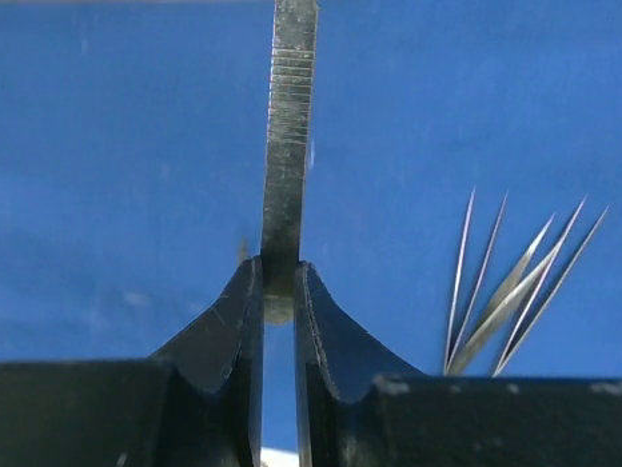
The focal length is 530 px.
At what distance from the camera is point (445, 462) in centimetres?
3.1

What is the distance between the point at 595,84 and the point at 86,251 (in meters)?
0.30

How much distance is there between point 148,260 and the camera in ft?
1.09

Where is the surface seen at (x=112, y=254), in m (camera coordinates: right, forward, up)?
(-0.128, 0.333, -0.013)

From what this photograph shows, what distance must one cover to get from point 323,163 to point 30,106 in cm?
17.4

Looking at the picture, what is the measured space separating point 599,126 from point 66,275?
1.079ft

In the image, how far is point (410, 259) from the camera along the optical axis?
303 millimetres

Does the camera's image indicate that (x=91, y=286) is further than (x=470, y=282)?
Yes

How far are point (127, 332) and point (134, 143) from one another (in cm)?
14.5

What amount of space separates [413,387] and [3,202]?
1.183 feet

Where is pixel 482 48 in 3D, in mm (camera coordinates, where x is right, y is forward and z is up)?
(80, 245, 86)

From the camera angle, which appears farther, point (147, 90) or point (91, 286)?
point (91, 286)

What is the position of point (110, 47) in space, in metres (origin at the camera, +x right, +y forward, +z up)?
(-0.106, 0.268, 0.099)

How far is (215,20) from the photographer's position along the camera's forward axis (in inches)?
10.01

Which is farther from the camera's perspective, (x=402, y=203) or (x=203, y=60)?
(x=402, y=203)

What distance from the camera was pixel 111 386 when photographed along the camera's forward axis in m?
0.03

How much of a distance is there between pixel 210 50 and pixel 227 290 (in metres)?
0.18

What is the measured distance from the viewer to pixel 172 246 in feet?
1.06

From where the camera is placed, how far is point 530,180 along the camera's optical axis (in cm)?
27.2

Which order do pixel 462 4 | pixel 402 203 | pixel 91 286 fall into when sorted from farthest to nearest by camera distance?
pixel 91 286 → pixel 402 203 → pixel 462 4

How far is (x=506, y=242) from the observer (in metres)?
0.29

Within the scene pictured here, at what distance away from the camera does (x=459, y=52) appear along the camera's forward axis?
247mm

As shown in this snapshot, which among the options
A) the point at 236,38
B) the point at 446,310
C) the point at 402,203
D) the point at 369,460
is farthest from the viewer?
the point at 446,310
